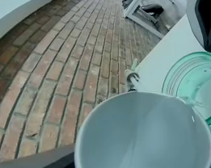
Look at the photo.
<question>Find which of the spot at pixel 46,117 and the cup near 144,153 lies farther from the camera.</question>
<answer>the spot at pixel 46,117</answer>
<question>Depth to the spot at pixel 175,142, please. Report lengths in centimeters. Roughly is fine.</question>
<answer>8 centimeters</answer>
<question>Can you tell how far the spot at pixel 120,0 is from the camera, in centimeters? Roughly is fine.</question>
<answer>198 centimeters</answer>
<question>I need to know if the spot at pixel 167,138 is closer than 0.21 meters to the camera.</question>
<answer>yes</answer>
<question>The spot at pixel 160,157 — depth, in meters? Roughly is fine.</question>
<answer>0.08 meters</answer>
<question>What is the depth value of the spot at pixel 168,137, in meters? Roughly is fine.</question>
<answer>0.08 meters</answer>
